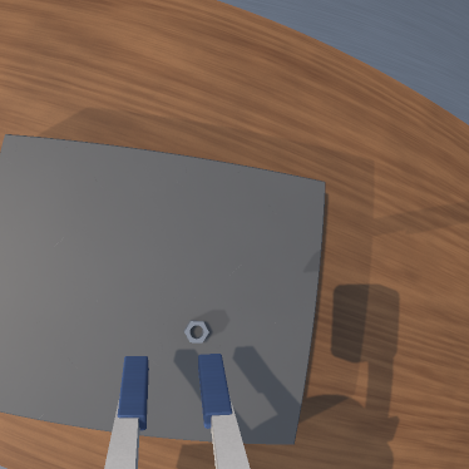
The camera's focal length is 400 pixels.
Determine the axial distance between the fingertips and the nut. 3.4 centimetres.
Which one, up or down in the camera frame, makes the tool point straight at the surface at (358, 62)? Up.
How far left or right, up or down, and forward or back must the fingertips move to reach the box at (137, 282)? Left: 1.5 centimetres, then up: 0.6 centimetres, then forward: 4.9 centimetres.
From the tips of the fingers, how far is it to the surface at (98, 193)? 8.7 centimetres.
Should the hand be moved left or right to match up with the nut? Right.
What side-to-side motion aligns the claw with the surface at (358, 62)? Right: 12.7 centimetres.
